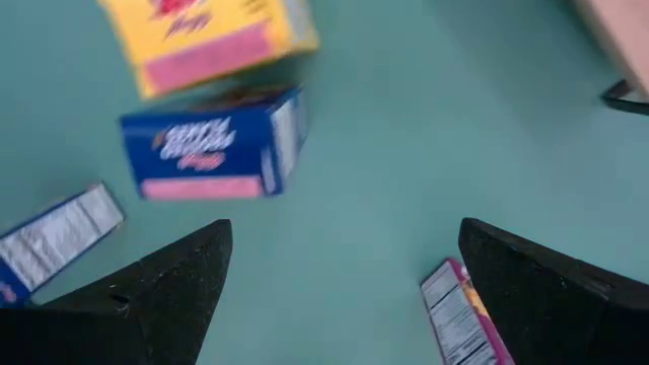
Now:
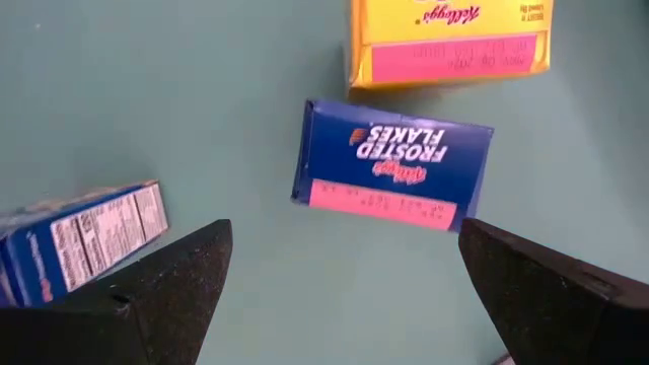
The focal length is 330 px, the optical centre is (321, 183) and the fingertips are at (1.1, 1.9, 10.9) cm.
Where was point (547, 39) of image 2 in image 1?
[280, 20]
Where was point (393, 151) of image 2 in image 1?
[191, 146]
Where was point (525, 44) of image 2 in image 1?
[260, 30]
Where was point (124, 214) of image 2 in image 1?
[70, 219]
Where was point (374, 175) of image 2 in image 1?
[179, 170]
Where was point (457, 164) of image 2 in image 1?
[247, 142]
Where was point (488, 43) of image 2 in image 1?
[230, 38]
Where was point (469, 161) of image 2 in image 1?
[255, 138]
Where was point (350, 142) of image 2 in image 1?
[152, 149]
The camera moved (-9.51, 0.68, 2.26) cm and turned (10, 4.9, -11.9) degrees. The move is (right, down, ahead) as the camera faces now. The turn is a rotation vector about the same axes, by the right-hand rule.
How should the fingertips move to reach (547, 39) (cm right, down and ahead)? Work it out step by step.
In image 1: (280, 20)
Lens distortion: small
Without the rotation = (280, 20) rotated by (-10, -4.9, 11.9) degrees = (282, 78)
Parallax in x = 282 − 547 = -265 px
Pixels from centre = 282 − 321 = -39 px
Depth = (focal length × move right − pixels from centre × move ahead) ÷ parallax = (330 × (-9.51) − (-39) × 2.26) ÷ (-265) = (-3138.3 − (-88.14)) ÷ (-265) = -3050.16 ÷ (-265) = 11.5 cm
Right of the camera = (x − centre x) × depth ÷ focal length = (547 − 321) × 11.5 ÷ 330 = 7.9 cm
Down from the camera = (y − centre y) × depth ÷ focal length = (39 − 183) × 11.5 ÷ 330 = -5.0 cm
Offset = (right, down, depth) − fingertips = (7.9, -5.0, 11.5) − (1.1, 1.9, 10.9) = (6.8, -6.9, 0.6) cm
Between the fingers? no
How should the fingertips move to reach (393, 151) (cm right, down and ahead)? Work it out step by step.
In image 1: (191, 146)
Lens distortion: small
Without the rotation = (191, 146) rotated by (-10, -4.9, 11.9) degrees = (164, 173)
Parallax in x = 164 − 393 = -229 px
Pixels from centre = 164 − 321 = -157 px
Depth = (focal length × move right − pixels from centre × move ahead) ÷ parallax = (330 × (-9.51) − (-157) × 2.26) ÷ (-229) = (-3138.3 − (-354.82)) ÷ (-229) = -2783.48 ÷ (-229) = 12.2 cm
Right of the camera = (x − centre x) × depth ÷ focal length = (393 − 321) × 12.2 ÷ 330 = 2.7 cm
Down from the camera = (y − centre y) × depth ÷ focal length = (151 − 183) × 12.2 ÷ 330 = -1.2 cm
Offset = (right, down, depth) − fingertips = (2.7, -1.2, 12.2) − (1.1, 1.9, 10.9) = (1.6, -3.1, 1.3) cm
Between the fingers? no
